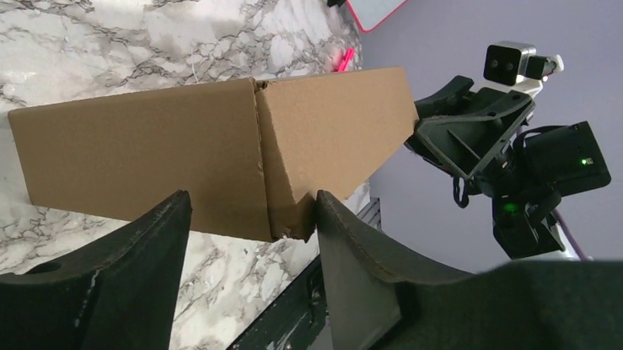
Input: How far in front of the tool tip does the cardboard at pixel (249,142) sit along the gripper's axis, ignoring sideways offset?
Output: 6 millimetres
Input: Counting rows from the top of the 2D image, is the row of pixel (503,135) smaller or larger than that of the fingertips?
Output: smaller
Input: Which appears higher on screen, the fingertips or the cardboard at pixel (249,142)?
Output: the cardboard at pixel (249,142)
